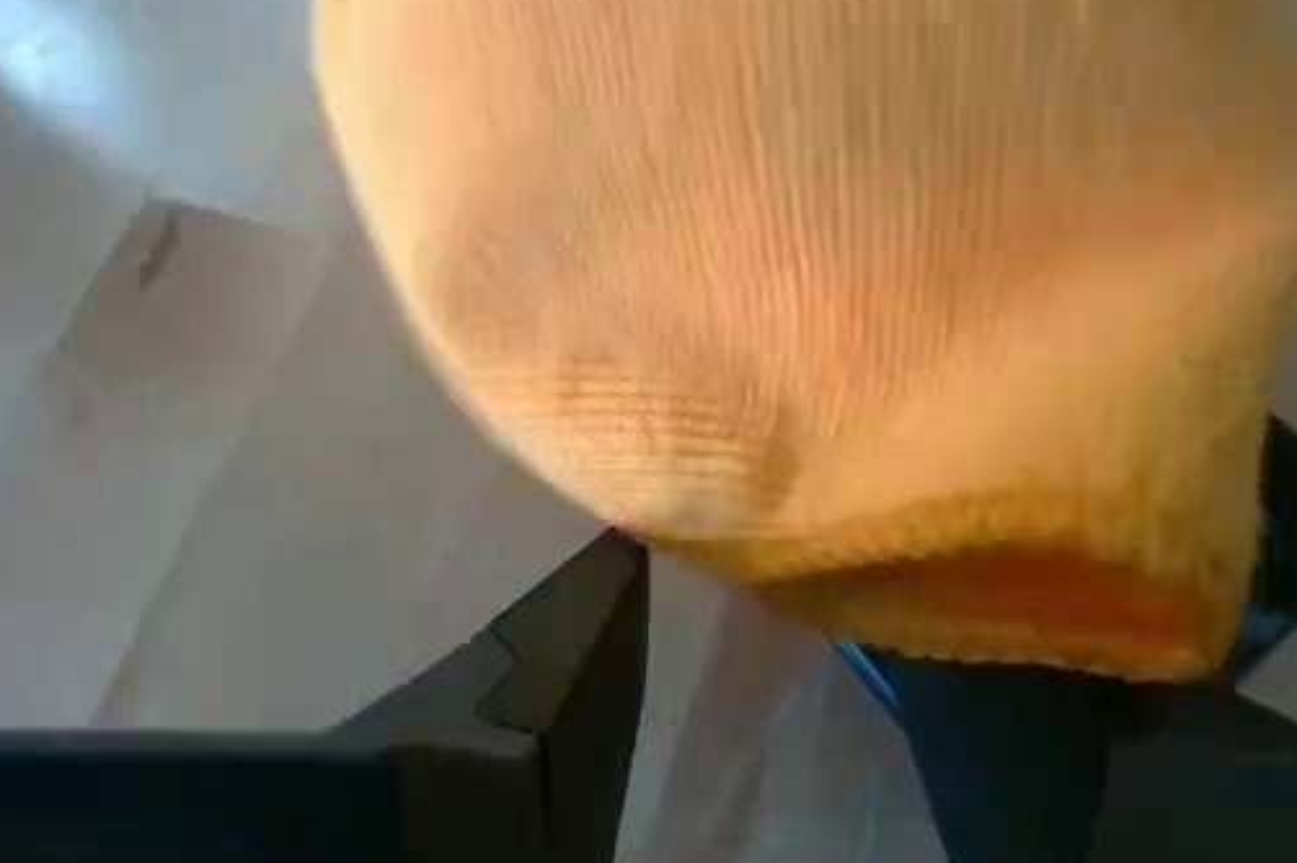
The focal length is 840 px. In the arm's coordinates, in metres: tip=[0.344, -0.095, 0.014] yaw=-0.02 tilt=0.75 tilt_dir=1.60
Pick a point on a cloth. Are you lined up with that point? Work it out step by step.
Cloth: pixel (851, 213)
Going straight down, the gripper lands at: (760, 559)
Error right in the image ≈ 0.006 m
Error up in the image ≈ 0.018 m
Image right, in the arm's axes = (cos(yaw), sin(yaw)) = (cos(-0.02), sin(-0.02)) = (1.000, -0.020)
Image up, in the arm's axes = (-sin(yaw), cos(yaw)) = (0.020, 1.000)
Move = error right · image right + error up · image up = 0.006 · (1.000, -0.020) + 0.018 · (0.020, 1.000) = (0.006, 0.018) m
New position = tip + move = (0.344, -0.095) + (0.006, 0.018) = (0.350, -0.077) m
Distance to move = √(0.006² + 0.018²) = 0.019 m
Lined up (within 0.02 m)? 0.019 < 0.02, so yes
